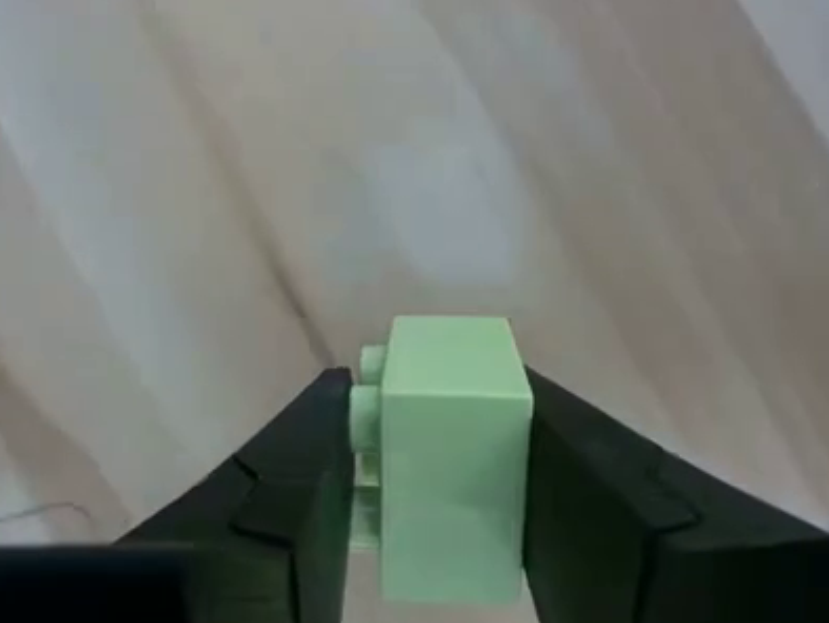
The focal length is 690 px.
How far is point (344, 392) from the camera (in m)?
0.10
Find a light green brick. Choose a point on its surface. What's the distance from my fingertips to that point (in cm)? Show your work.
Where the fingertips would meet: pixel (441, 406), depth ≈ 10.9 cm
Light green brick: pixel (453, 449), depth ≈ 8.8 cm
Ahead = object depth - fingertip depth = 8.8 - 10.9 = -2.1 cm
Right of the fingertips ≈ 0.0 cm
Down from the fingertips ≈ 0.2 cm
Total distance = √(ahead² + right² + down²) = √((-2.1)² + 0.0² + 0.2²) = 2.1 cm
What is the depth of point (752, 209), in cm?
11.8
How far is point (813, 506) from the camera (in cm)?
12.2
